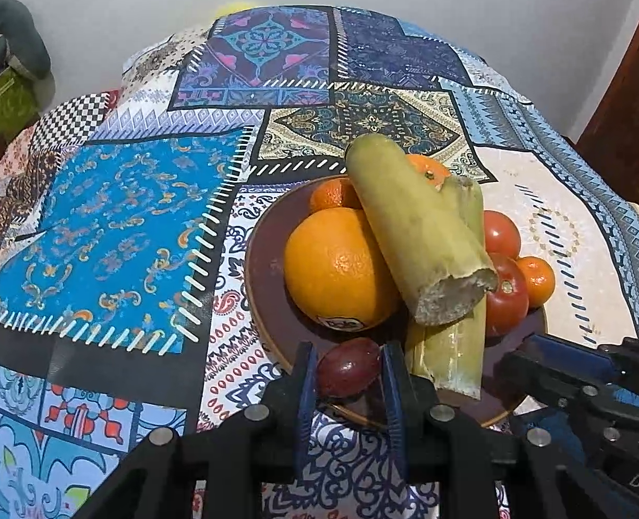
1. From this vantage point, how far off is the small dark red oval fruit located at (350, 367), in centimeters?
11.7 cm
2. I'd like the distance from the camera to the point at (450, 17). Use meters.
1.028 m
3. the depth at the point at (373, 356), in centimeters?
12.0 cm
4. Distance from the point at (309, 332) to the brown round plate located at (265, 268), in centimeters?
4.1 cm
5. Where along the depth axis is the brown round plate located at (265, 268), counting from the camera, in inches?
6.7 in
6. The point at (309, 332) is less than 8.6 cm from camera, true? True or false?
false
